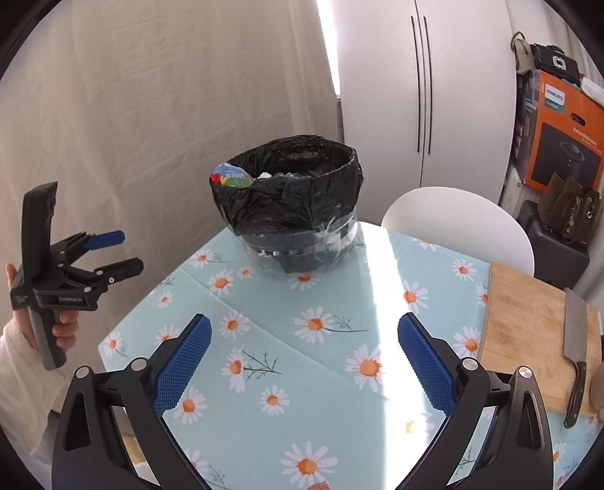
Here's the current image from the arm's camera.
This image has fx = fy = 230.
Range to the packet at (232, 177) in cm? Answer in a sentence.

That's 32.3 cm.

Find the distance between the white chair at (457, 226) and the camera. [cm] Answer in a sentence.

It's roughly 42.6 cm from the lens.

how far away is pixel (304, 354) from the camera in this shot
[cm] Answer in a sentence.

It's roughly 30.0 cm from the lens.

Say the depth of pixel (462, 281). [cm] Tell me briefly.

Estimated at 33.5 cm.

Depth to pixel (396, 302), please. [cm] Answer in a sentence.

It's about 33.7 cm away.

